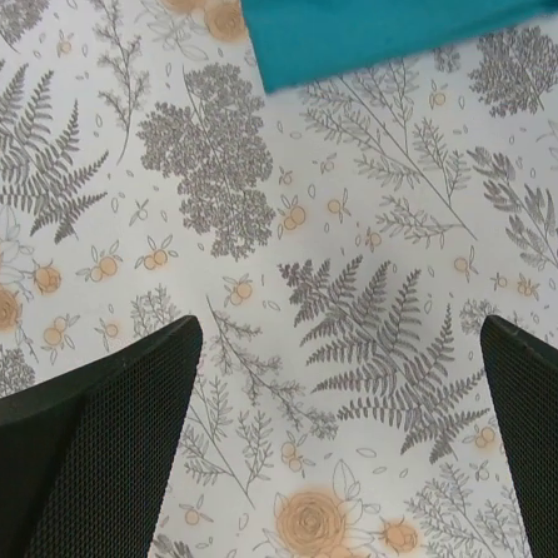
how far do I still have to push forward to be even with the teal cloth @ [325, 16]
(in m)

0.244 meters.

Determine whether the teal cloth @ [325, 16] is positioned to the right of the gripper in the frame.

Nope.

